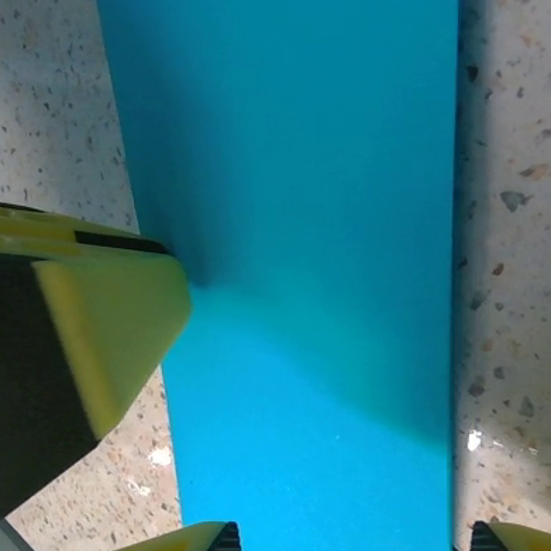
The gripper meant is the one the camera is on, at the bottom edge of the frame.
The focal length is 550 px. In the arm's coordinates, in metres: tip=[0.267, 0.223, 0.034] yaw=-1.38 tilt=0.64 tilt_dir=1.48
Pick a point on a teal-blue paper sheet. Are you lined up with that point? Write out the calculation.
Teal-blue paper sheet: pixel (286, 126)
Where the gripper would land if lowered straight down: (431, 479)
Gap right in the picture ≈ -0.033 m
Gap up in the picture ≈ 0.071 m
Picture right, in the arm's axes = (cos(yaw), sin(yaw)) = (cos(-1.38), sin(-1.38)) = (0.190, -0.982)
Picture up, in the arm's axes = (-sin(yaw), cos(yaw)) = (0.982, 0.190)
Move = gap right × picture right + gap up × picture up = -0.033 × (0.190, -0.982) + 0.071 × (0.982, 0.190) = (0.063, 0.046) m
Target = tip + move = (0.267, 0.223) + (0.063, 0.046) = (0.330, 0.269) m
Distance to move = √(0.063² + 0.046²) = 0.078 m
Lined up (within 0.02 m)? 0.078 ≥ 0.02, so no
